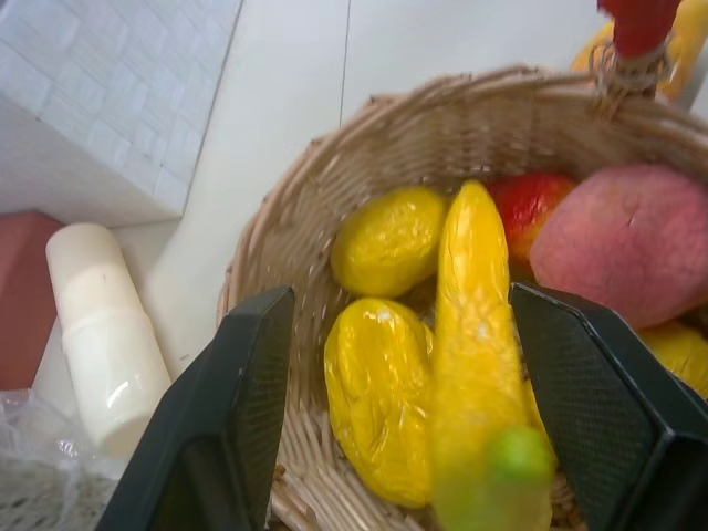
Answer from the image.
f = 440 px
- pixel 397,311 or the banana seen at 478,333 in front: the banana seen at 478,333
- farther of pixel 280,405 and pixel 174,33: pixel 174,33
- pixel 362,145 z distance from camera: 19.9 cm
- Euclidean pixel 378,258–the banana seen at 478,333: 6.6 cm
